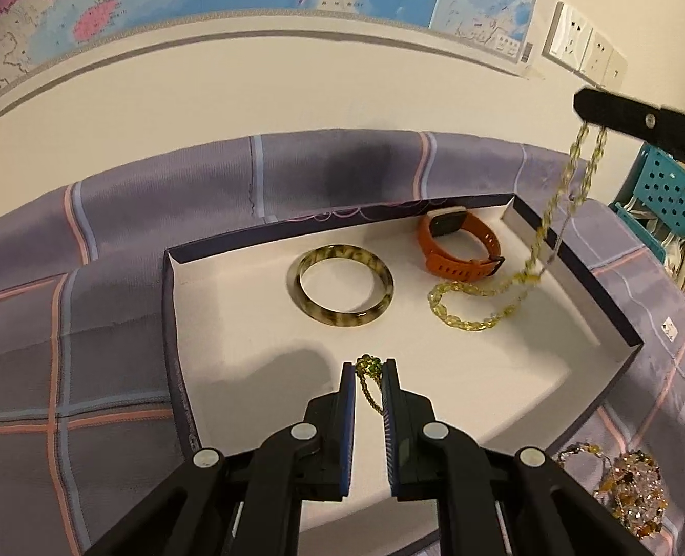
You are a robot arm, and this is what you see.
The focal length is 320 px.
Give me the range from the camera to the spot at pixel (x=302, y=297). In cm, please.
About 18.1 cm
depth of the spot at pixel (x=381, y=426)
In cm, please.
About 14.3 cm
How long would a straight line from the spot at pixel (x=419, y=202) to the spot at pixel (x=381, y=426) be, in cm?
About 16.1 cm
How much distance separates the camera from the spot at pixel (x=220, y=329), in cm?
About 16.9 cm
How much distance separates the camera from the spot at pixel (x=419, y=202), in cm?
About 22.7 cm
